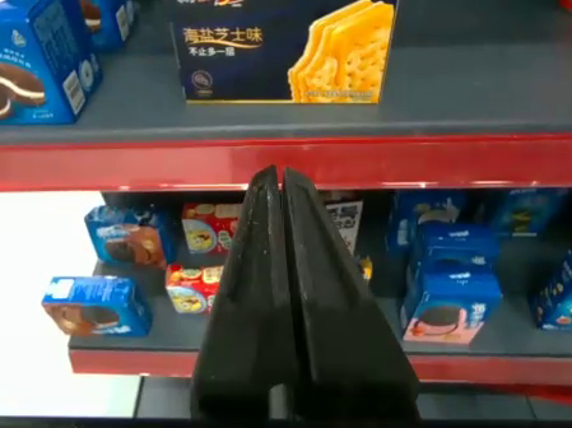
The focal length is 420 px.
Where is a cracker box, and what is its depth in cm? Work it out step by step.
Pixel: (283, 32)
Opposite edges: (173, 36), (390, 36)
Size in the image = 390 - 173 = 217 px
True size ≈ 12.0 cm
Depth = focal length × true size / size in the image = 420 × 12.0 / 217 = 23.2 cm
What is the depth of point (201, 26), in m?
0.22
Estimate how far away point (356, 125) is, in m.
0.24
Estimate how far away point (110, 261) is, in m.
0.71
